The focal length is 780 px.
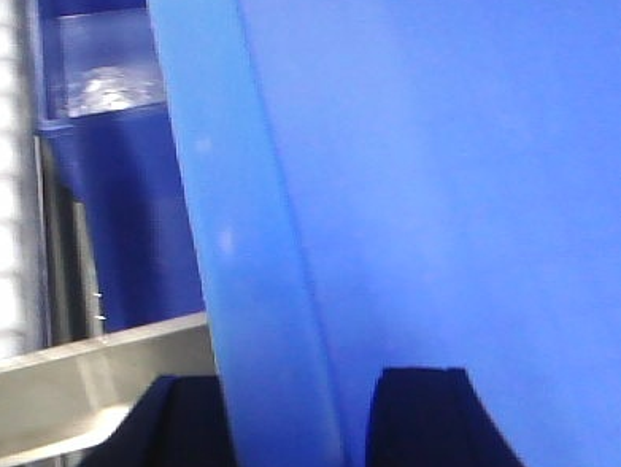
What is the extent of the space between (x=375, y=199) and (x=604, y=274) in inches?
3.47

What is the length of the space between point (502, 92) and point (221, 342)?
226 millimetres

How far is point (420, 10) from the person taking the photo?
0.328 metres

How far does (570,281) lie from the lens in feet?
0.955

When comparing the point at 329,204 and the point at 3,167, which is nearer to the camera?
the point at 329,204

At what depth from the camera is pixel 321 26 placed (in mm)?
324

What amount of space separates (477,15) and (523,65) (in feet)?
0.100

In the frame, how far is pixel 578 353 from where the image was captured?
0.281 meters

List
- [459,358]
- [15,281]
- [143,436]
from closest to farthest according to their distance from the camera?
[143,436] → [459,358] → [15,281]

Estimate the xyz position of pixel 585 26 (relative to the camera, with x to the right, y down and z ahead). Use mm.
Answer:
(115, -87, 330)

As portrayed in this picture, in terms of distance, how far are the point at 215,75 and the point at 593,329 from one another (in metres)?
0.195

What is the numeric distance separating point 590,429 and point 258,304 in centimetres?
19.2

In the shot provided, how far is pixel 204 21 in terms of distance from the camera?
0.149 meters

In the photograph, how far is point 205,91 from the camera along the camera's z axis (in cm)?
14.2

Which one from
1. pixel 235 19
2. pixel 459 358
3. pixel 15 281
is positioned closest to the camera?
pixel 235 19

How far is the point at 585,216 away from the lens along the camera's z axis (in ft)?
0.980

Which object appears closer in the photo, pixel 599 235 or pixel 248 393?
pixel 248 393

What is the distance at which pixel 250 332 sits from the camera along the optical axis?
0.381ft

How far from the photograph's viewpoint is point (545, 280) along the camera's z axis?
0.291 meters

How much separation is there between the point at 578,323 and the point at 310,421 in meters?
0.201

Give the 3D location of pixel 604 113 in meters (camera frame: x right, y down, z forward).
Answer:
(0.116, -0.048, 0.313)

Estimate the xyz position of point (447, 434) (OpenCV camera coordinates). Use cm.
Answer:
(1.6, 2.4, 9.5)

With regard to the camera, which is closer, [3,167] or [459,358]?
[459,358]
